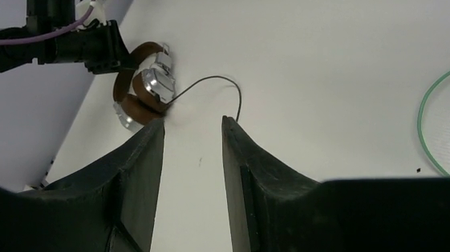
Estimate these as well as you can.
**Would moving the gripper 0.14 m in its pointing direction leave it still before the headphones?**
yes

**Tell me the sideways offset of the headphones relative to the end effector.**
The left-right offset of the headphones with respect to the end effector is 0.075 m left.

